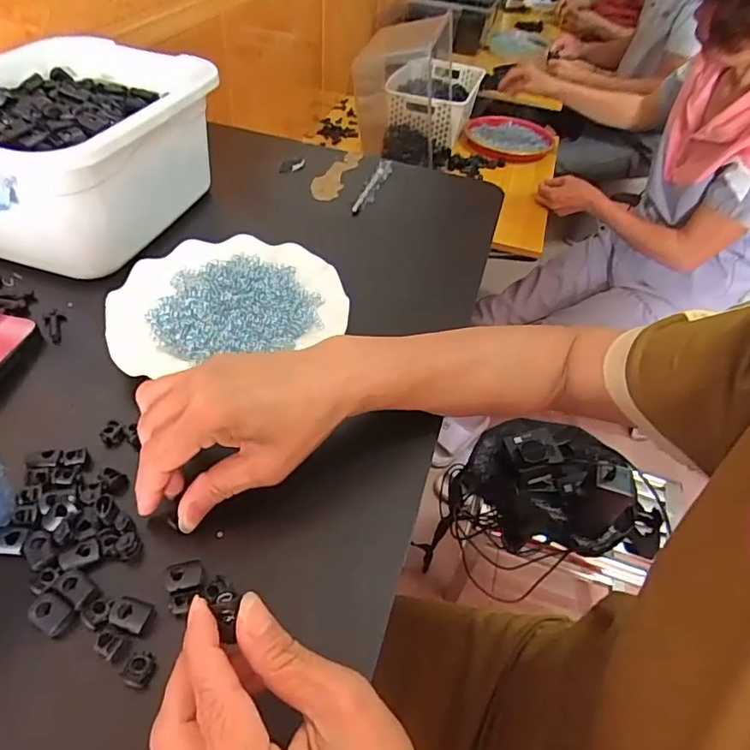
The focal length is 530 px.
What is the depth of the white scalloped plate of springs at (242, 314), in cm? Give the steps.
Edge pixels: (104, 329), (341, 281)
Physical size ~ 20.5 cm
Size in the image = sqrt((341 - 104)**2 + (329 - 281)**2) = 242 px
Distance = focal length * physical size / size in the image = 530 * 20.5 / 242 = 44.9 cm
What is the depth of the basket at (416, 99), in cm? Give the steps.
Edge pixels: (385, 87), (480, 87)
Physical size ~ 22.8 cm
Size in the image = 480 - 385 = 95 px
Distance = focal length * physical size / size in the image = 530 * 22.8 / 95 = 127.2 cm
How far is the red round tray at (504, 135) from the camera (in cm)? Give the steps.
Edge pixels: (464, 129), (554, 147)
Physical size ~ 22.1 cm
Size in the image = sqrt((554 - 464)**2 + (147 - 129)**2) = 92 px
Distance = focal length * physical size / size in the image = 530 * 22.1 / 92 = 127.3 cm
